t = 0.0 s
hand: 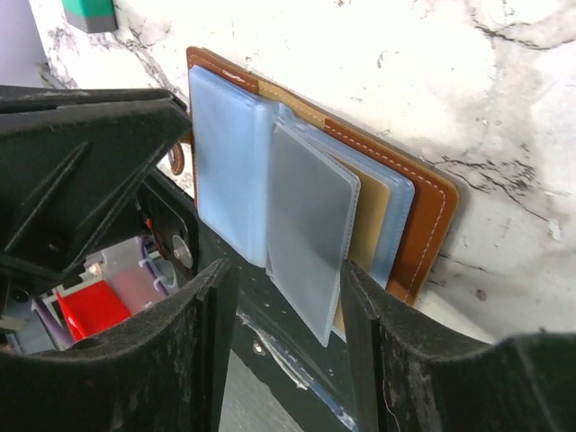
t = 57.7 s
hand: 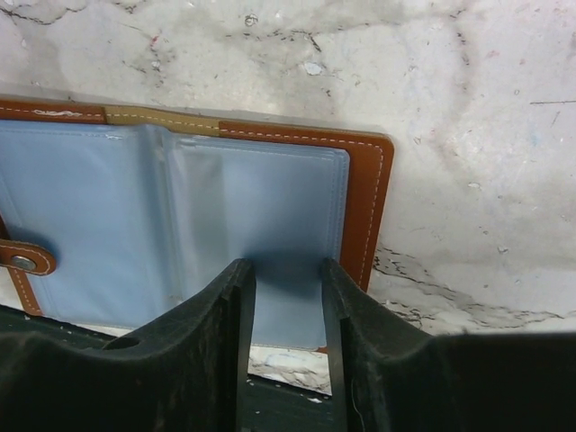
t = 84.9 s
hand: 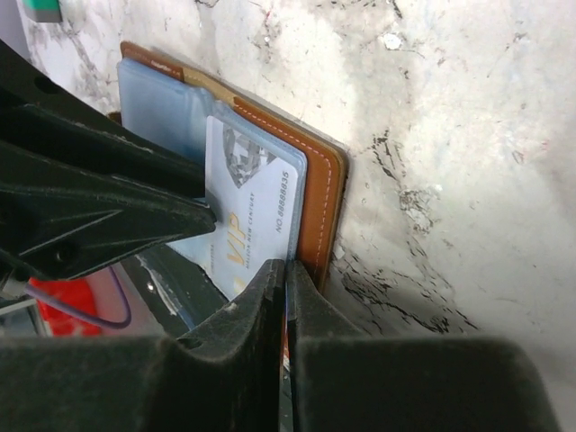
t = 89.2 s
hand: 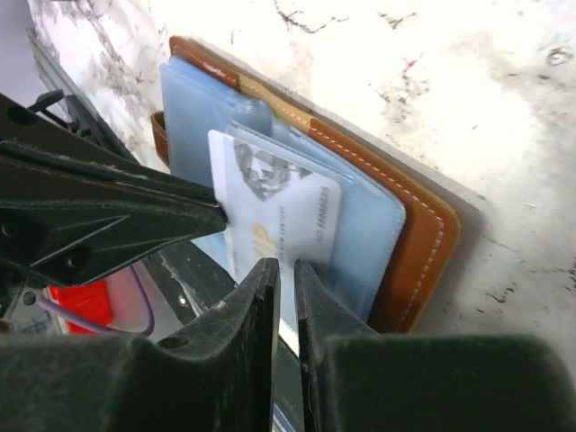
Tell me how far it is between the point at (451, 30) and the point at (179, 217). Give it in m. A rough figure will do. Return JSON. {"value_m": 0.11}
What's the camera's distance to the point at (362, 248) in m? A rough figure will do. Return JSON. {"value_m": 0.12}
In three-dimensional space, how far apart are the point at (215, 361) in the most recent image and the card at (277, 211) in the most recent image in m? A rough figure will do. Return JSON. {"value_m": 0.09}
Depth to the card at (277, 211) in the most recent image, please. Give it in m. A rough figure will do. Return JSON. {"value_m": 0.14}
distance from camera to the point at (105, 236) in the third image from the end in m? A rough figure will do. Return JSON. {"value_m": 0.16}
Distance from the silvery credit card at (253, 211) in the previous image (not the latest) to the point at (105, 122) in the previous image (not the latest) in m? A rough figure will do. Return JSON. {"value_m": 0.07}
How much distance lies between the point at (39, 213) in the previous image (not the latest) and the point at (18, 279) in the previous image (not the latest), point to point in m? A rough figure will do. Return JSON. {"value_m": 0.04}
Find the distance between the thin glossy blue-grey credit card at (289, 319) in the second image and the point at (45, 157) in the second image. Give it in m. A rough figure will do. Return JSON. {"value_m": 0.11}
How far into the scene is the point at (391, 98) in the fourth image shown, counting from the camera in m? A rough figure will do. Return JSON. {"value_m": 0.10}
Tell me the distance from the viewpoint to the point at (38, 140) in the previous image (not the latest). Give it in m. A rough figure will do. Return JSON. {"value_m": 0.16}
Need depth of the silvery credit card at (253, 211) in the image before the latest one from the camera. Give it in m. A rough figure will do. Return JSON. {"value_m": 0.15}
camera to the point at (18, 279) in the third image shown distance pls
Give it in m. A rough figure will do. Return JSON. {"value_m": 0.17}
